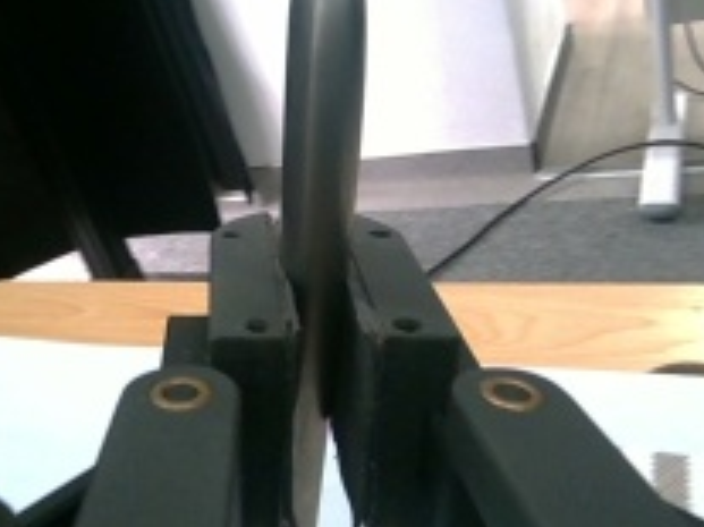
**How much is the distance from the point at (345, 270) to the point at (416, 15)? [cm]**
170.3 cm

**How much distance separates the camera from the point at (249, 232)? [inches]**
4.3 in

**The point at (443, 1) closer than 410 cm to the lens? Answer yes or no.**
yes

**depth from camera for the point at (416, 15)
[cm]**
169.2 cm

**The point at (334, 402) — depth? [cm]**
9.4 cm

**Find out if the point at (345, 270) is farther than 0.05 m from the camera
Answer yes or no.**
yes

